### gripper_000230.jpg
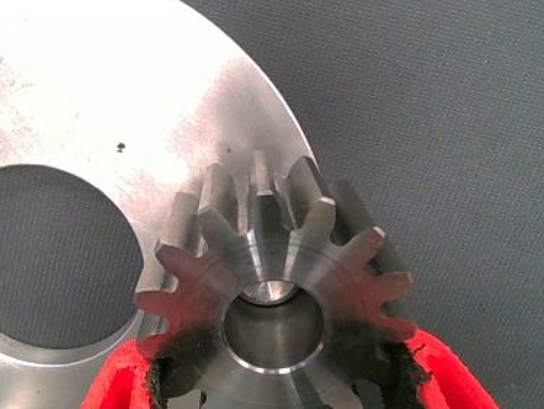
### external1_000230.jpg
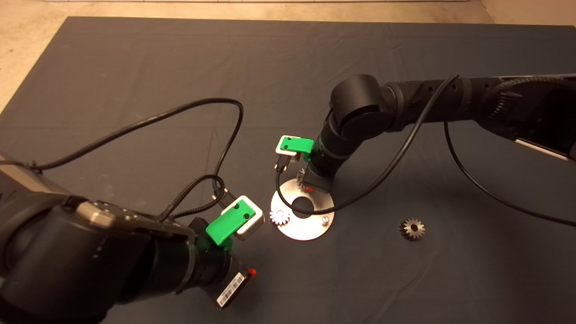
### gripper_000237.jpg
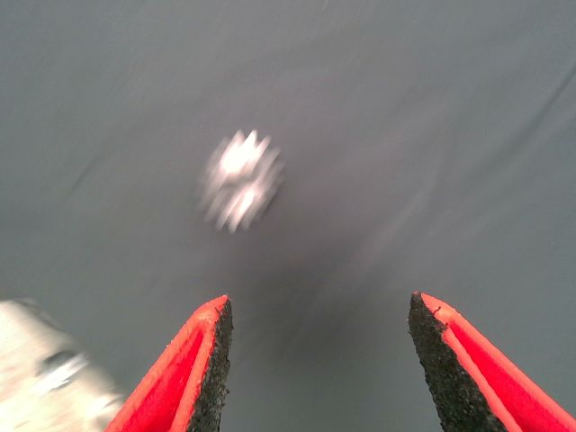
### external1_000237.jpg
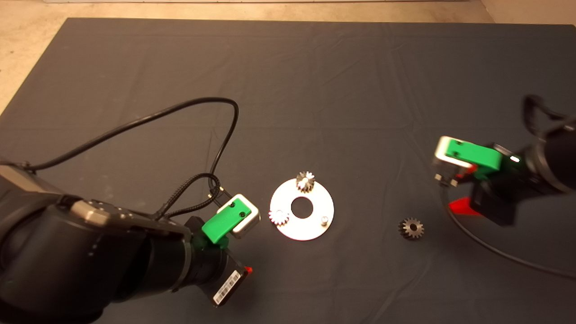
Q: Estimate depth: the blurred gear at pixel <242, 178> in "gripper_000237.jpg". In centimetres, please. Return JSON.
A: {"answer_cm": 21.5}
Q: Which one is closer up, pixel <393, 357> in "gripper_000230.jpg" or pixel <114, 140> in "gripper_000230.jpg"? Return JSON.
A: {"answer": "pixel <393, 357> in \"gripper_000230.jpg\""}
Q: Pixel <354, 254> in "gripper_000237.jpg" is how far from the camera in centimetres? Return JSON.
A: {"answer_cm": 23.4}
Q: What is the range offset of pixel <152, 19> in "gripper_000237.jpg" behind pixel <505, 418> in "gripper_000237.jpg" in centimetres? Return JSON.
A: {"answer_cm": 12.7}
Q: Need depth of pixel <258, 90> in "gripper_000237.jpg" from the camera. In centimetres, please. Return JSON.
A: {"answer_cm": 20.1}
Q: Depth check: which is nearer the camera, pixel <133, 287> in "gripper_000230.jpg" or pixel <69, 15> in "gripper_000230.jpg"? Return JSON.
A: {"answer": "pixel <69, 15> in \"gripper_000230.jpg\""}
